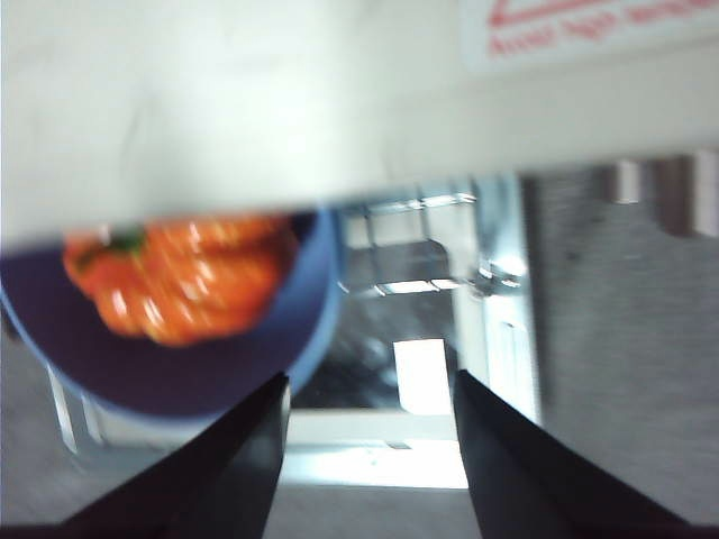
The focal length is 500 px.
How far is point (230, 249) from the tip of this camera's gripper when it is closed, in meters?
0.070

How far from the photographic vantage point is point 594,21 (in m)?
0.061

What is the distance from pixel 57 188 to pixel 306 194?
1.81 inches

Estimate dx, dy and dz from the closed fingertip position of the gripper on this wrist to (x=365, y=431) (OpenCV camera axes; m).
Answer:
(-0.003, 0.058, 0.148)

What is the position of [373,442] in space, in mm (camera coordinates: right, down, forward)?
(3, 93, 270)

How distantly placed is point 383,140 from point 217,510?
0.063 m

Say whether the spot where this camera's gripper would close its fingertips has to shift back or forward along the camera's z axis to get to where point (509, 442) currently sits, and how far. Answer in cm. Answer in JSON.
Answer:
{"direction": "back", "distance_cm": 3.7}

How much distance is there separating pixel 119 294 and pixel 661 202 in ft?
0.543

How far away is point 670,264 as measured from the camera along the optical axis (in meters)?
0.249

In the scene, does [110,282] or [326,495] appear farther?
[326,495]

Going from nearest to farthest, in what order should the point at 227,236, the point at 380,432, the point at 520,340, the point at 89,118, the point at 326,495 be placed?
the point at 89,118 < the point at 227,236 < the point at 520,340 < the point at 380,432 < the point at 326,495

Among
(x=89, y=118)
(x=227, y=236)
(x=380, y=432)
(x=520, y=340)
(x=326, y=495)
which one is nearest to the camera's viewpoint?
(x=89, y=118)

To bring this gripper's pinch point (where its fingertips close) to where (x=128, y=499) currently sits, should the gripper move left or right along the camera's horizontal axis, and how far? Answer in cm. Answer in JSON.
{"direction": "left", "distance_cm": 3.5}

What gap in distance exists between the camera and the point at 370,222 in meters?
0.284

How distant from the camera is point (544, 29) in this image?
2.45 inches

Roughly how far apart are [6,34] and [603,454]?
30.0 centimetres

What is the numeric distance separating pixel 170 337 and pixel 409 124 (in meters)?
0.138

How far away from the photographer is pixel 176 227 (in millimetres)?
159

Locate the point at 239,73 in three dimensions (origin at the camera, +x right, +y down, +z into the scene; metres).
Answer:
(-0.019, -0.028, 0.074)

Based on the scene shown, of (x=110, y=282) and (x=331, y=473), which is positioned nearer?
(x=110, y=282)

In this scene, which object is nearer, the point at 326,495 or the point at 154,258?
the point at 154,258

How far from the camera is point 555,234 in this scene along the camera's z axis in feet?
0.852

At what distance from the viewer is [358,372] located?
305mm

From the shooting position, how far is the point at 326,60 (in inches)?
2.77

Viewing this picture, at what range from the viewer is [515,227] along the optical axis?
23.6 cm

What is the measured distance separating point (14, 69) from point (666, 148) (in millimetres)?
101

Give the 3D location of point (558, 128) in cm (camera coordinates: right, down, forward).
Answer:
(2.4, -1.8, 6.5)
